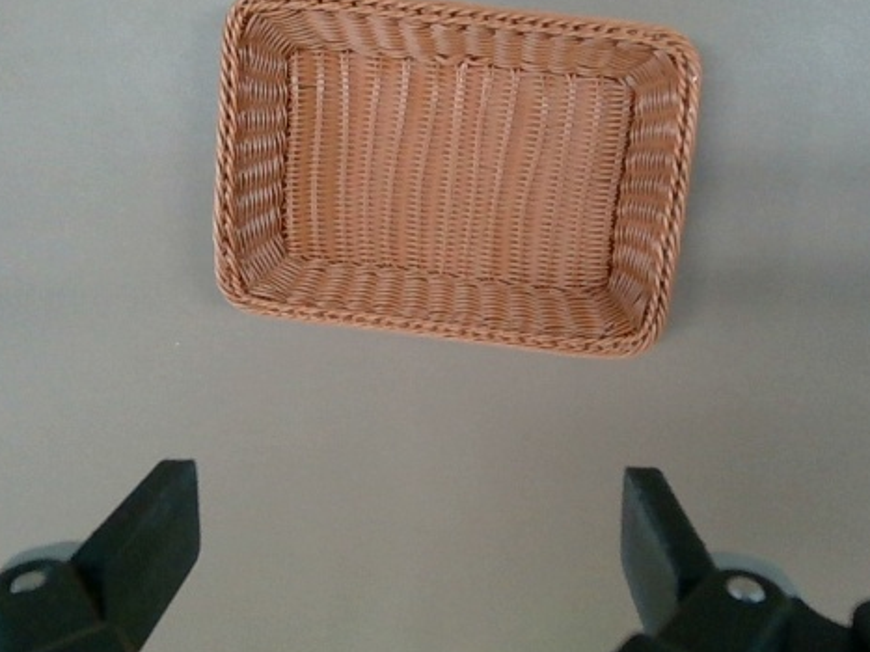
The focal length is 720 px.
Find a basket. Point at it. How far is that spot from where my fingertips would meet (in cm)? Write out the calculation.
Where the fingertips would meet: pixel (411, 506), depth ≈ 16.4 cm
Basket: pixel (444, 168), depth ≈ 58.7 cm
Forward = object depth - fingertip depth = 58.7 - 16.4 = 42.3 cm
Right of the fingertips ≈ 0.0 cm
Down from the fingertips ≈ -11.5 cm
Distance = sqrt(forward^2 + right^2 + down^2) = sqrt(42.3^2 + 0.0^2 + (-11.5)^2) = 43.8 cm
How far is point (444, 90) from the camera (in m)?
0.576
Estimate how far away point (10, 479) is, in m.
0.662
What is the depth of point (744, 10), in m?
0.558
